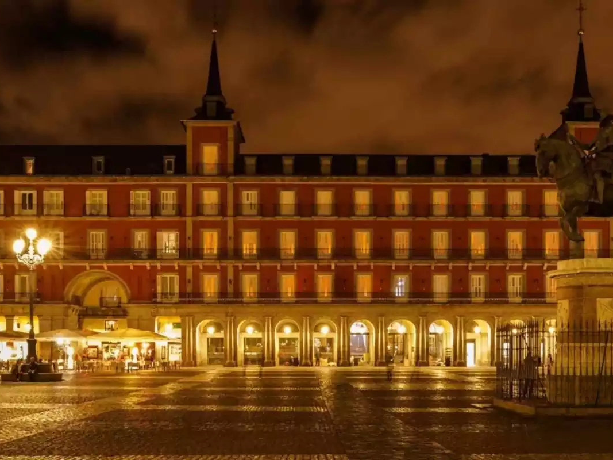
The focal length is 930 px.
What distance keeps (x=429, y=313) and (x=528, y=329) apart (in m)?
42.9

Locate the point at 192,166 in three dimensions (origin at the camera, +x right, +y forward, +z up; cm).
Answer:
(-783, 6395, 437)

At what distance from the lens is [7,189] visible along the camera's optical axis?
6377cm

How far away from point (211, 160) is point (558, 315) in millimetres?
46794

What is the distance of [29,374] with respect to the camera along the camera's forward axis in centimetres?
3498

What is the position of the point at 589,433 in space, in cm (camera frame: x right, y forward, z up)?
(472, 1539, -338)

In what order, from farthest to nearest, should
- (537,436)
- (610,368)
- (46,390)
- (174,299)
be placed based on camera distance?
(174,299), (46,390), (610,368), (537,436)

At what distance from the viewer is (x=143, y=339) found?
164 feet

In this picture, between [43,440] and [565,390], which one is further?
[565,390]

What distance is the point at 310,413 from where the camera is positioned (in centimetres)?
2039

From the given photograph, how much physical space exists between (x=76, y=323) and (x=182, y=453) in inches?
2054

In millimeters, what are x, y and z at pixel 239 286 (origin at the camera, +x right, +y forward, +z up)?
(-4561, 63532, -3874)

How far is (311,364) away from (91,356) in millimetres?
14416

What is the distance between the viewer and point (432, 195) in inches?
2540

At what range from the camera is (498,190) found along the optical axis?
64460 mm

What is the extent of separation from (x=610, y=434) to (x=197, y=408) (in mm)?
10005

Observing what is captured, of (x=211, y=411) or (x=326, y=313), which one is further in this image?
(x=326, y=313)

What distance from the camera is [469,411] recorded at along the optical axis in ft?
66.2

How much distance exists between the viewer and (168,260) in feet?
207

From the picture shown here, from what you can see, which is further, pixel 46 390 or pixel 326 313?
pixel 326 313

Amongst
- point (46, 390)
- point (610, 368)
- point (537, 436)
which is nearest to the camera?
point (537, 436)

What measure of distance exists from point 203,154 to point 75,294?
42.9 feet

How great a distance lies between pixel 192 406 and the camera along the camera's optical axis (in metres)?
22.5
